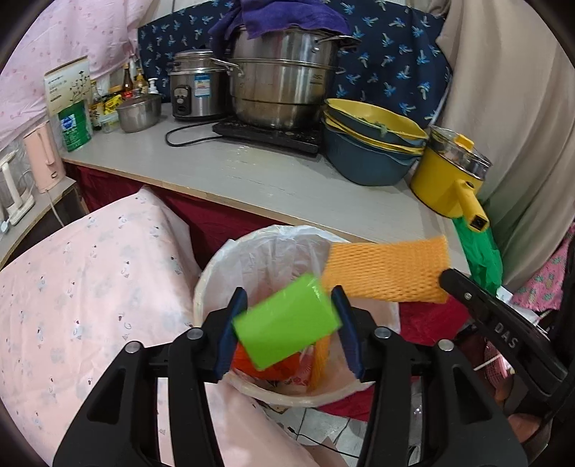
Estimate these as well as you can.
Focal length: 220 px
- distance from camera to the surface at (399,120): 450 mm
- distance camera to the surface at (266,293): 413 mm
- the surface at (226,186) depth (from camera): 378 mm
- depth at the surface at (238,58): 379 mm
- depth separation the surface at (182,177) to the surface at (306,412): 298 mm
